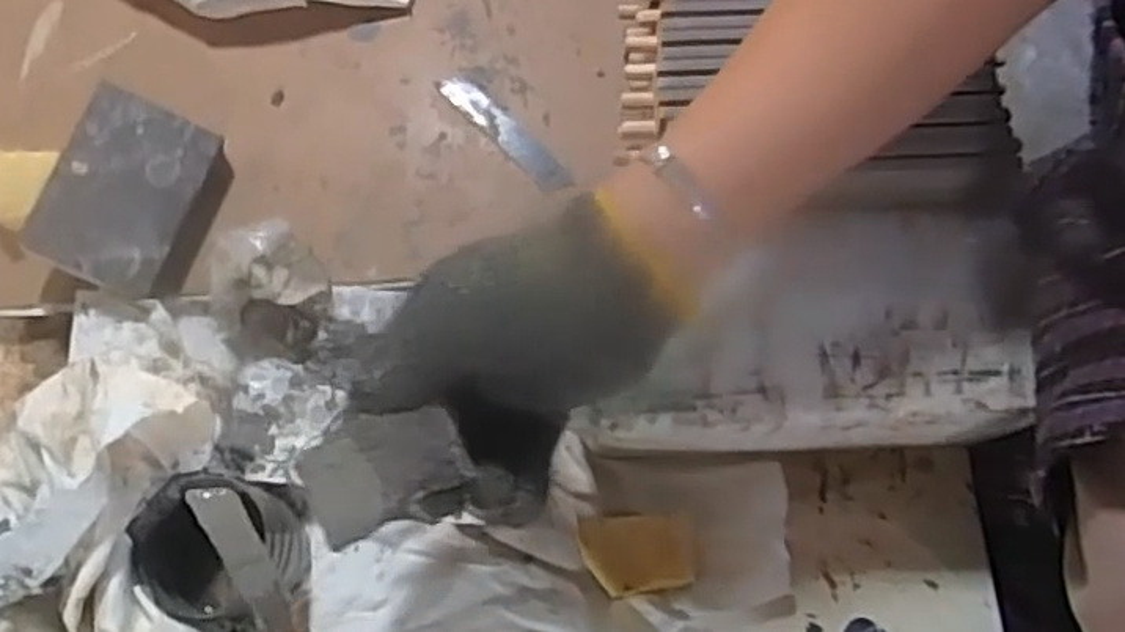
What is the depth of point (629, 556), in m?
0.469
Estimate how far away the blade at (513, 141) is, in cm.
55.7
